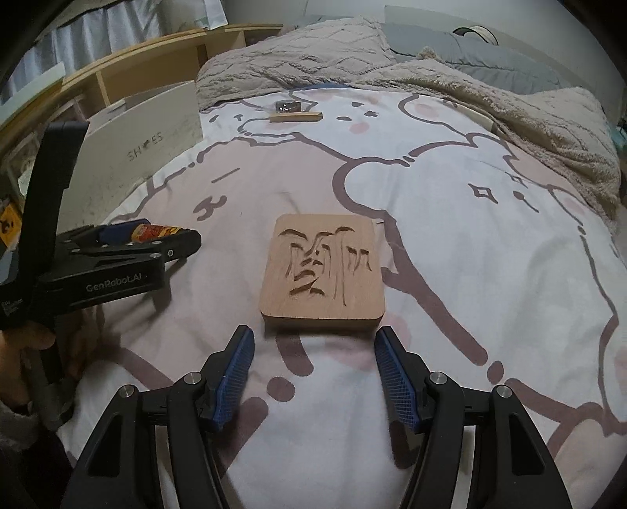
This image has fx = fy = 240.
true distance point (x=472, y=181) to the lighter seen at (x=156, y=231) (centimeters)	30.7
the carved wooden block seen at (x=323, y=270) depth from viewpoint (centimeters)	12.6
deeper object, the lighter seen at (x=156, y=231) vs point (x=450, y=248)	lighter seen at (x=156, y=231)
